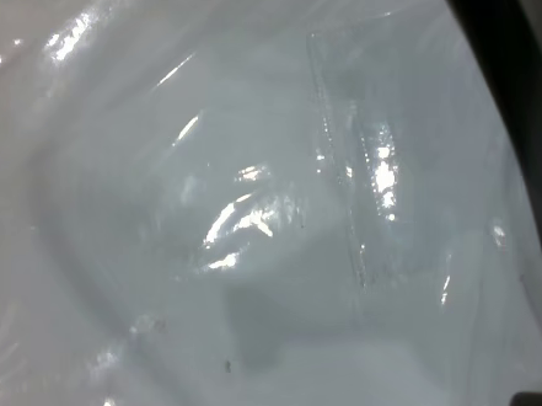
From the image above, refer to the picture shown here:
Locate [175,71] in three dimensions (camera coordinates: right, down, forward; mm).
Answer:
(-33, -45, 262)

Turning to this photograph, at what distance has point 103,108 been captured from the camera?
25.9 centimetres

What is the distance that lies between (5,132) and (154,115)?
0.051 meters

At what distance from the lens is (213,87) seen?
257mm

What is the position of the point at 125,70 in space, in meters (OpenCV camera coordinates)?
(-0.050, -0.046, 0.264)

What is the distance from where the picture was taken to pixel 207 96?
25.6 cm

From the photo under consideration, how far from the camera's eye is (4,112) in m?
0.263

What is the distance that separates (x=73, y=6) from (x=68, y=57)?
2.2 cm

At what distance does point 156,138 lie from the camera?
0.251m

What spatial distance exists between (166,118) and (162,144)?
1.0 cm

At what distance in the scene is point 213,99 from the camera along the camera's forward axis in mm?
255

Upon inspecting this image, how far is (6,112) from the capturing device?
262 mm

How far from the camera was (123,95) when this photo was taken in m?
0.261

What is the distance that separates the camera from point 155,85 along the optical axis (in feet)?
0.855

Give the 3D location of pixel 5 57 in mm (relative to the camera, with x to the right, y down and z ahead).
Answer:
(-94, -52, 272)
